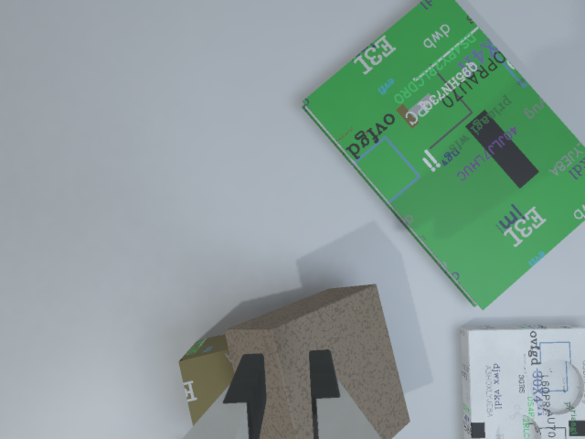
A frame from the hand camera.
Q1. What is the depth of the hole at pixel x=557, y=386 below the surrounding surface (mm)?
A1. 4 millimetres

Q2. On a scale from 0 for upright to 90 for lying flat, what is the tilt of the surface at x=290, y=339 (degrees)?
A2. 47°

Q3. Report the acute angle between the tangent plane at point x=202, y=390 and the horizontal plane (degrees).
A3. 0°

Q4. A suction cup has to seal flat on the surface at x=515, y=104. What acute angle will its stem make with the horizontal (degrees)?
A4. 90°

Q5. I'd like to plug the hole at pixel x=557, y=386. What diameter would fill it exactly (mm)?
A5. 36 millimetres

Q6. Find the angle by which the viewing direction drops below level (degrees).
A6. 87°

